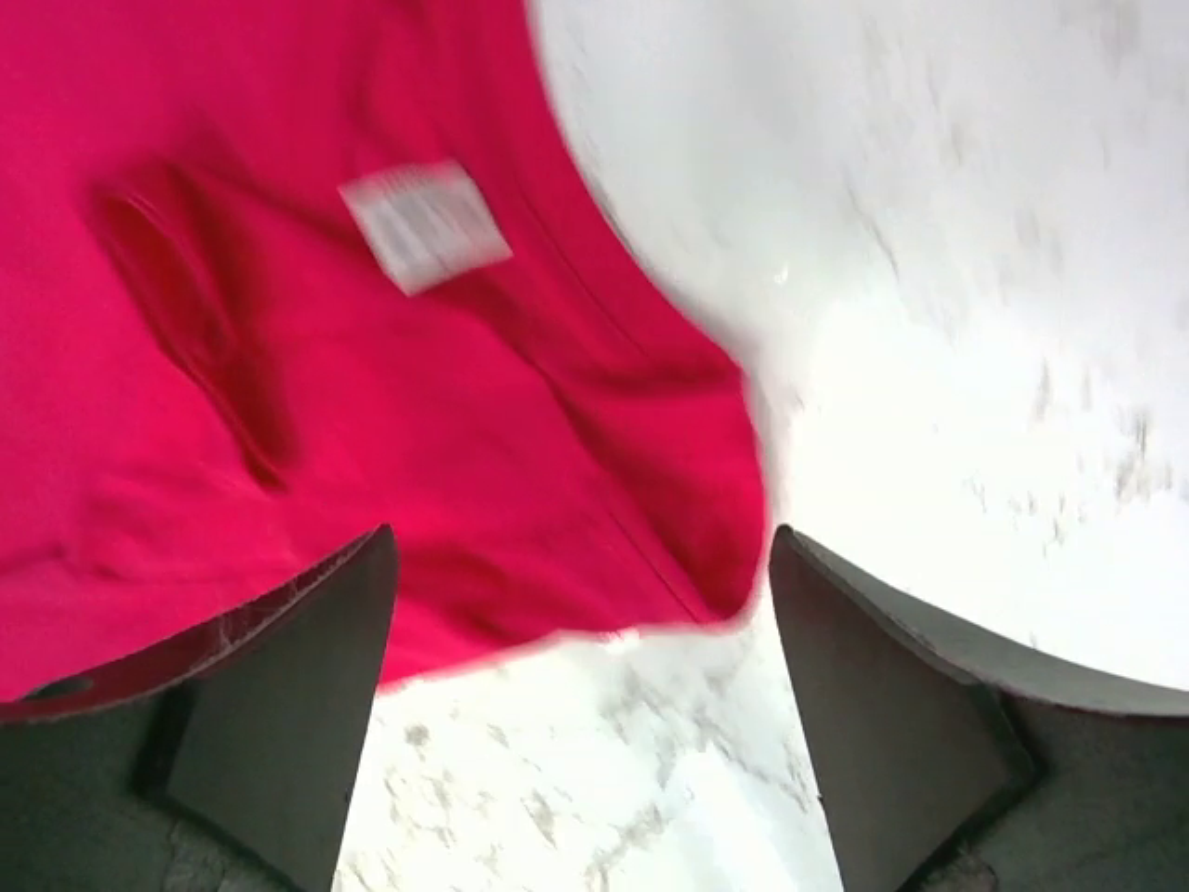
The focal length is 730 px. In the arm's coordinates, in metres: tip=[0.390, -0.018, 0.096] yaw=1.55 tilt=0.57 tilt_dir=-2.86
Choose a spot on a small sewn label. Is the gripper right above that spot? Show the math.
Small sewn label: at (422, 218)
Where the gripper would land: (632, 433)
Offset right in the image ≈ -0.055 m
Offset up in the image ≈ 0.064 m
Image right, in the arm's axes = (cos(yaw), sin(yaw)) = (cos(1.55), sin(1.55)) = (0.021, 1.000)
Image up, in the arm's axes = (-sin(yaw), cos(yaw)) = (-1.000, 0.021)
Move = offset right × image right + offset up × image up = -0.055 × (0.021, 1.000) + 0.064 × (-1.000, 0.021) = (-0.065, -0.054) m
Goal = tip + move = (0.390, -0.018) + (-0.065, -0.054) = (0.325, -0.072) m
Length of the move = √((-0.065)² + (-0.054)²) = 0.085 m
Lined up (within 0.02 m)? 0.085 ≥ 0.02, so no
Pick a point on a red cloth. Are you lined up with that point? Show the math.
Red cloth: at (229, 400)
Where the gripper would land: (632, 433)
Offset right in the image ≈ -0.125 m
Offset up in the image ≈ 0.009 m
Image right, in the arm's axes = (cos(yaw), sin(yaw)) = (cos(1.55), sin(1.55)) = (0.021, 1.000)
Image up, in the arm's axes = (-sin(yaw), cos(yaw)) = (-1.000, 0.021)
Move = offset right × image right + offset up × image up = -0.125 × (0.021, 1.000) + 0.009 × (-1.000, 0.021) = (-0.012, -0.125) m
Goal = tip + move = (0.390, -0.018) + (-0.012, -0.125) = (0.378, -0.143) m
Length of the move = √((-0.012)² + (-0.125)²) = 0.126 m
Lined up (within 0.02 m)? 0.126 ≥ 0.02, so no
